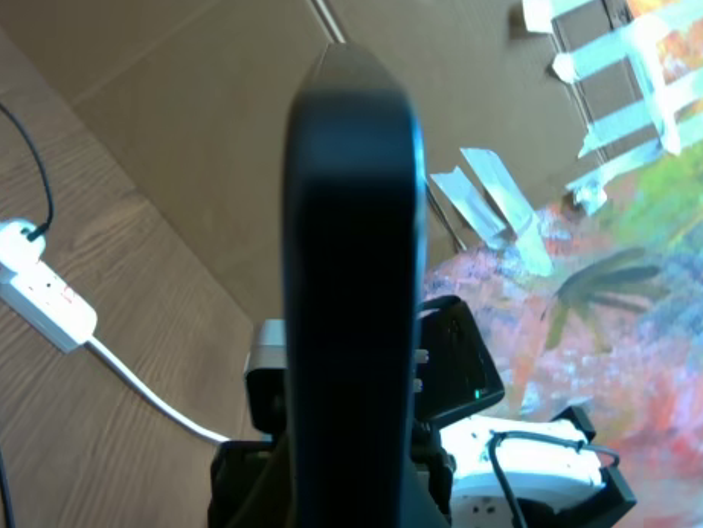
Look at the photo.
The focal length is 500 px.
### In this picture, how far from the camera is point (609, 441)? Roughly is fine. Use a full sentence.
The z-distance from the camera to point (609, 441) is 128 centimeters.

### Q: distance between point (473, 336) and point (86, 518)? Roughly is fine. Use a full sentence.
Going straight from point (473, 336) to point (86, 518) covers 44 centimeters.

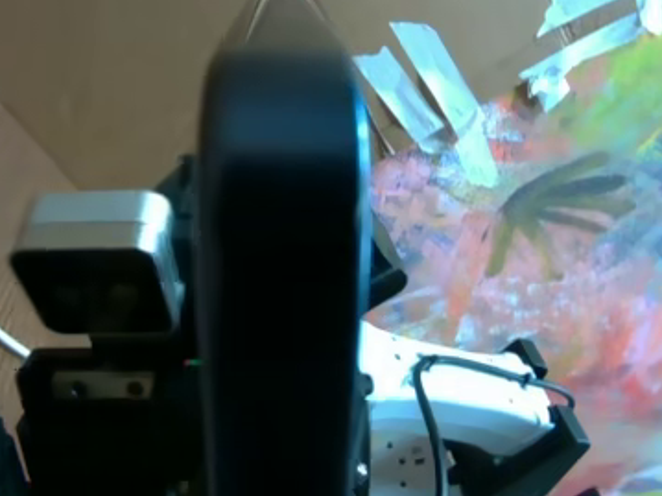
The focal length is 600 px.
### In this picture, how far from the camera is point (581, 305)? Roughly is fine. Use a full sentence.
The z-distance from the camera to point (581, 305) is 125 centimeters.

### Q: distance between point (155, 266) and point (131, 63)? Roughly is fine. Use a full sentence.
Going straight from point (155, 266) to point (131, 63) covers 74 centimeters.

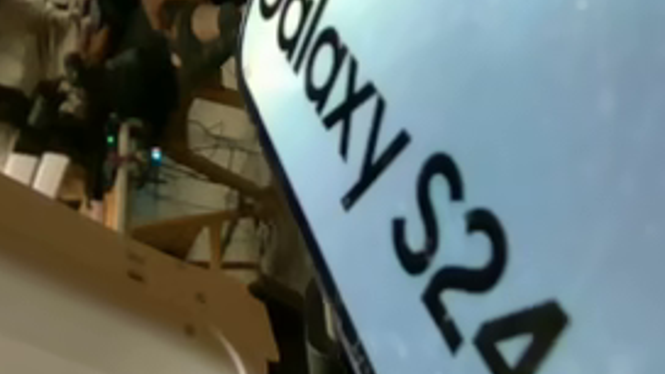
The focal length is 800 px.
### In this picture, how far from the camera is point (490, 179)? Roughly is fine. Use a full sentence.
The z-distance from the camera to point (490, 179) is 5 centimeters.

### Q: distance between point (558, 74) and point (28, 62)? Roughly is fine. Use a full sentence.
Going straight from point (558, 74) to point (28, 62) covers 196 centimeters.

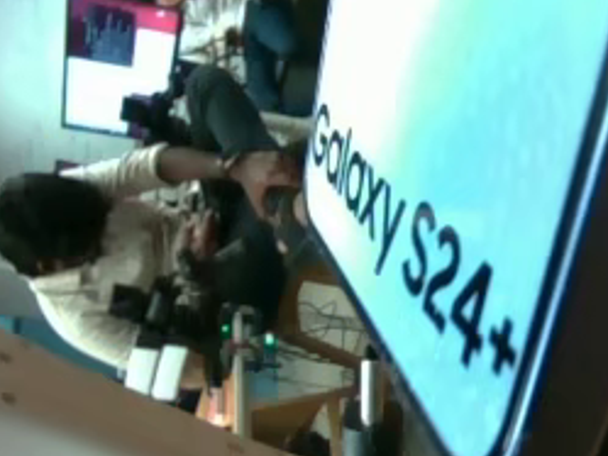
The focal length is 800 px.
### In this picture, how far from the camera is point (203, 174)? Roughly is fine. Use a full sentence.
The z-distance from the camera to point (203, 174) is 184 centimeters.

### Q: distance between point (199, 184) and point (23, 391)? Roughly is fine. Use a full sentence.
Going straight from point (199, 184) to point (23, 391) covers 161 centimeters.

